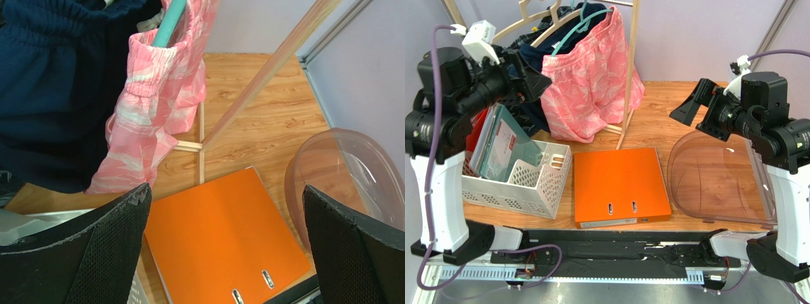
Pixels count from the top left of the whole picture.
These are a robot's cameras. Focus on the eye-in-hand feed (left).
With 0.06 meters more along my pointing direction, would I still be short of the navy shorts at (x=43, y=95)? True or false?
=> True.
Estimate the left/right move needed to align the gripper with the navy shorts at (x=43, y=95).
=> 0.156 meters to the left.
